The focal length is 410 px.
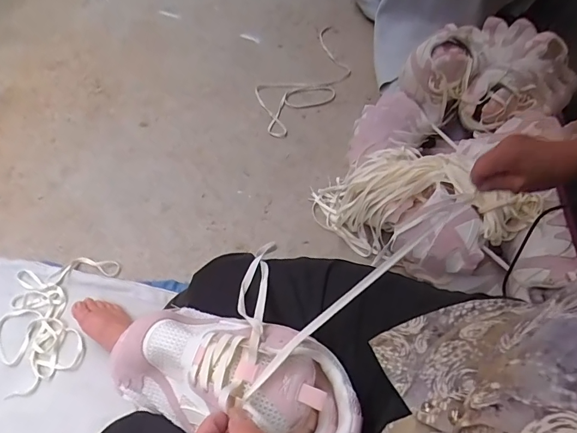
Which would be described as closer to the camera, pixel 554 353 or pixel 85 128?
pixel 554 353

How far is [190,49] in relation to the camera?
126.3cm

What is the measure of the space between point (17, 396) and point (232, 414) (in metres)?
0.65

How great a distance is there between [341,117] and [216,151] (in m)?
0.37

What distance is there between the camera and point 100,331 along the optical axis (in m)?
0.76

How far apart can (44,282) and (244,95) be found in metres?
0.70

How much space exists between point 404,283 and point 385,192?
1.307ft

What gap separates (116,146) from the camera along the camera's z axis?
107.5 centimetres

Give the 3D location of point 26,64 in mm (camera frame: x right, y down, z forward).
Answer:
(-770, -448, 1199)

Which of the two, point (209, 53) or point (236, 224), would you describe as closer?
point (236, 224)

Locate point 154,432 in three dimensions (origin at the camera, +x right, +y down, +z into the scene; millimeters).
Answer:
(-126, 203, 384)

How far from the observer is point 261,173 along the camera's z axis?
1.03 metres

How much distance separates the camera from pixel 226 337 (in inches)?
14.97

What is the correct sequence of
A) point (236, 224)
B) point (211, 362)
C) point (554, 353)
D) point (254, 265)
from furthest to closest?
point (236, 224), point (254, 265), point (211, 362), point (554, 353)

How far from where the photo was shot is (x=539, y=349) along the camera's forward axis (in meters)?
0.21

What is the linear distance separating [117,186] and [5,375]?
45.8 centimetres

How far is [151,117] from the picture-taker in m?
1.10

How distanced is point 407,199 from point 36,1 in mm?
1379

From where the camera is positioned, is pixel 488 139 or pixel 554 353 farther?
pixel 488 139

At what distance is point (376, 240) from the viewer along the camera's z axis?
2.949ft

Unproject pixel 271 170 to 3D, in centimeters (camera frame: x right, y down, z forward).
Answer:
(-4.4, -11.6, 103.8)

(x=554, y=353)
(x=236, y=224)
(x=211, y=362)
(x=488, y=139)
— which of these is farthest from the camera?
(x=236, y=224)

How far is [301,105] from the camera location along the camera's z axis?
1175mm
